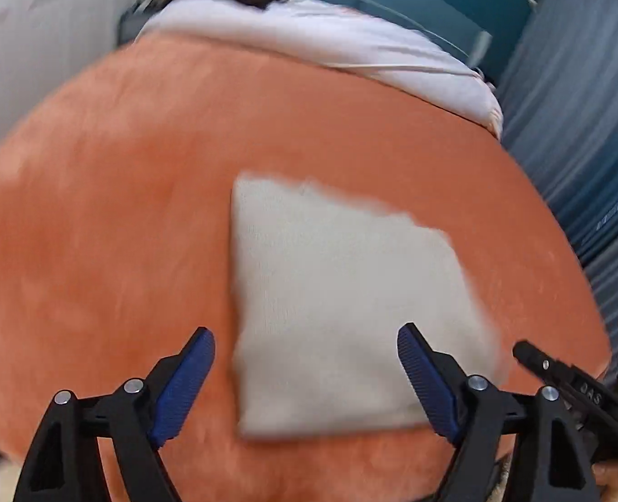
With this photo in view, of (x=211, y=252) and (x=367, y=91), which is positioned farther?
(x=367, y=91)

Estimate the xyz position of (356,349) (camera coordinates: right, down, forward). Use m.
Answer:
(0.037, 0.076, 0.206)

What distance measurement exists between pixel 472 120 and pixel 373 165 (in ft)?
3.743

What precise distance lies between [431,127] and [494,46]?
1680mm

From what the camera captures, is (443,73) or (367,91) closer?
(367,91)

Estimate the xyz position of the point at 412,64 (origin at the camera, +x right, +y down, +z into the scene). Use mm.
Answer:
(427, -760, 906)

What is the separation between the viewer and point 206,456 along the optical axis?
0.165m

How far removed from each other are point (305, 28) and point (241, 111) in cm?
55.1

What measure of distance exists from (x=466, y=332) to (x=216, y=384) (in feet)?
0.806

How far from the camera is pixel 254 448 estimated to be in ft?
0.597

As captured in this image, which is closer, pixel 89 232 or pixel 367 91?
pixel 89 232

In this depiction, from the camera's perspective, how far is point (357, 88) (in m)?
0.779

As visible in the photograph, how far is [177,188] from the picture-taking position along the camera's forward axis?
0.310 meters

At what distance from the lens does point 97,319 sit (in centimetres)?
19.1

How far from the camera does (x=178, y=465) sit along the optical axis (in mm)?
152

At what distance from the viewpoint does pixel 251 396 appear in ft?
0.595

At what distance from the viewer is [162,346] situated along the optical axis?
0.671 ft

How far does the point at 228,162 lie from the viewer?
1.207 feet

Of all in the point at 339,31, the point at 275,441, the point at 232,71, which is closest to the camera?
the point at 275,441

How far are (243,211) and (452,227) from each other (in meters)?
0.379

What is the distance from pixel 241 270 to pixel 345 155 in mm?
327

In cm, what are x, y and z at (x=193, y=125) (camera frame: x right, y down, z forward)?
(-18.5, -20.4, 39.6)

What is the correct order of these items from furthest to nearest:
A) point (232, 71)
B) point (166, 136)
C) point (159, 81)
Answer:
1. point (232, 71)
2. point (159, 81)
3. point (166, 136)
